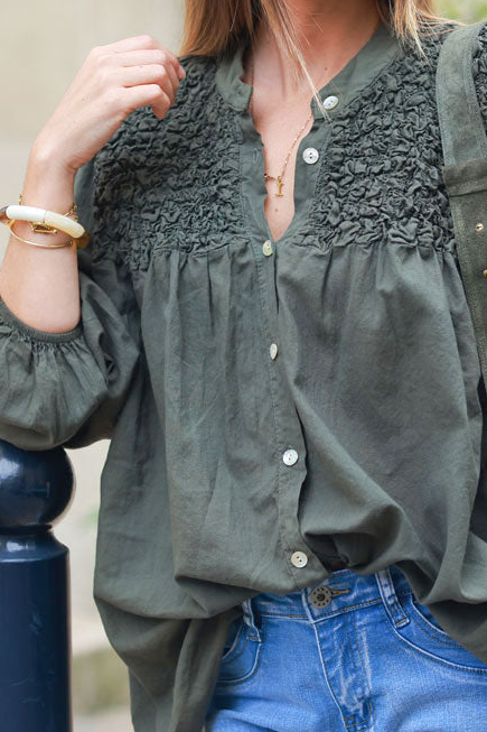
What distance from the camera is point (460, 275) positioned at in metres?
3.66

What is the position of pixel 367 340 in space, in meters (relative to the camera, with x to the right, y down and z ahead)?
(0.13, -0.03, 3.64)

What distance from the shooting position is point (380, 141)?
12.3ft

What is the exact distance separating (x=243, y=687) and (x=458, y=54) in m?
0.71

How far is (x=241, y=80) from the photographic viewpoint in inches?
158

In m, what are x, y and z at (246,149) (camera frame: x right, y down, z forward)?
(0.00, -0.24, 3.90)

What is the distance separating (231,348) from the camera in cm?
377

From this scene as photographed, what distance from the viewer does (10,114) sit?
9064 millimetres

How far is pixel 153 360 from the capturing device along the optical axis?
3861mm

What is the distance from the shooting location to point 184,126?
3965 millimetres

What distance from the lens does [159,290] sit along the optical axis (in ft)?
12.6

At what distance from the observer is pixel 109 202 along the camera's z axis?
3985mm

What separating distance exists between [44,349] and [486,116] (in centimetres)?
53

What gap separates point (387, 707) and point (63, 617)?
1.33 ft

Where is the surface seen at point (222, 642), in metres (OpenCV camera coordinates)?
(-0.02, 0.29, 3.76)

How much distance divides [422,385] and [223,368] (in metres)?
0.24

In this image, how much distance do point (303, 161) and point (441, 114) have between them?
19cm

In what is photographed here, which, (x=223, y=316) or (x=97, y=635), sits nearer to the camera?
(x=223, y=316)

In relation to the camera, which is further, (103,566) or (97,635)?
(97,635)

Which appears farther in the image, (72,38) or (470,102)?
(72,38)

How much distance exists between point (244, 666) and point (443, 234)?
0.51 metres
